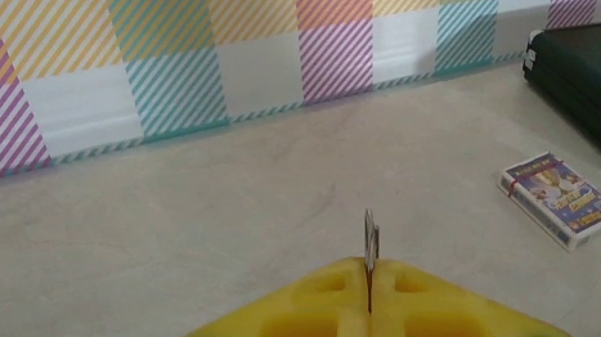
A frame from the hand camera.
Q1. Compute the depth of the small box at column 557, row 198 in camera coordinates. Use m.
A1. 0.417 metres

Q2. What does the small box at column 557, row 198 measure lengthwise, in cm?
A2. 8.9 centimetres

